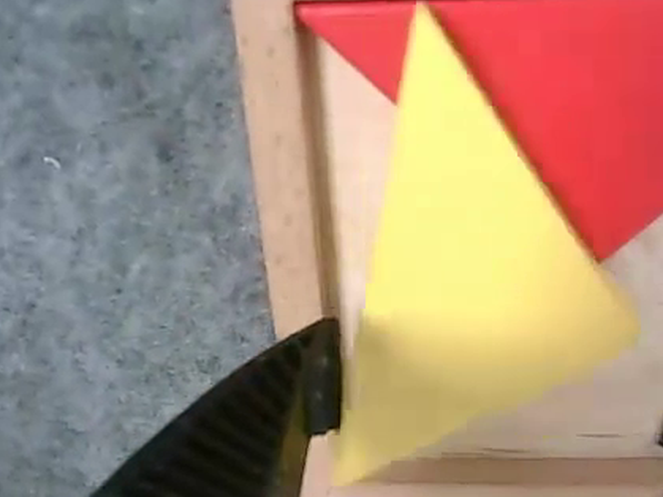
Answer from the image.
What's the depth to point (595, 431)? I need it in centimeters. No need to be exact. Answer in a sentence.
The depth of point (595, 431) is 15 cm.
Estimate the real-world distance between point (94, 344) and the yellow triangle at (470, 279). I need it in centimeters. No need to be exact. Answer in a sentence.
The segment joining point (94, 344) and the yellow triangle at (470, 279) has a length of 8 cm.
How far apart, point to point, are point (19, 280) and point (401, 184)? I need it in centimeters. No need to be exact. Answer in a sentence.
The Euclidean distance from point (19, 280) to point (401, 184) measures 8 cm.
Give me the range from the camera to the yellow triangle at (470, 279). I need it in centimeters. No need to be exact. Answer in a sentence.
The range from the camera to the yellow triangle at (470, 279) is 13 cm.
